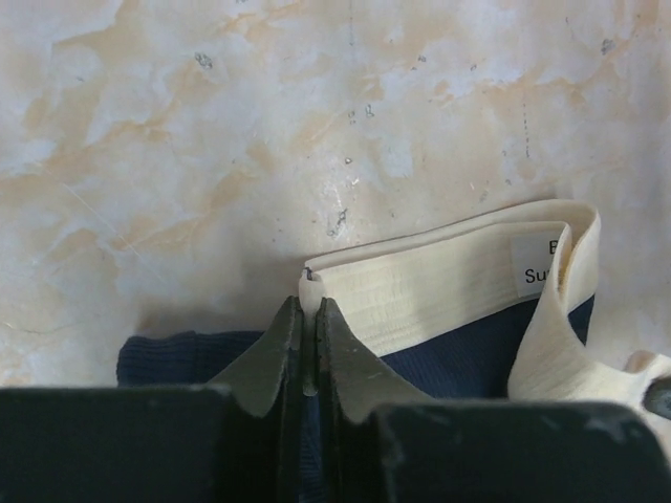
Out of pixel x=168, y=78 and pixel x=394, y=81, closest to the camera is pixel x=168, y=78.
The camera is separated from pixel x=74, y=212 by 0.132 m.
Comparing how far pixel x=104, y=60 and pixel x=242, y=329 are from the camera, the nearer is pixel x=104, y=60.
